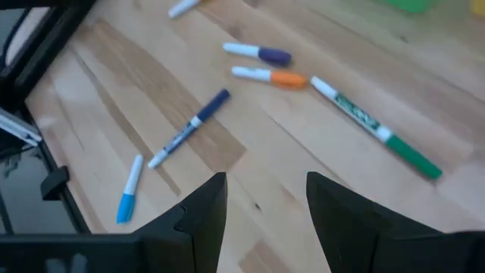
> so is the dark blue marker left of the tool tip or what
yes
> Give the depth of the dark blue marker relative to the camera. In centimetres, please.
29.3 cm
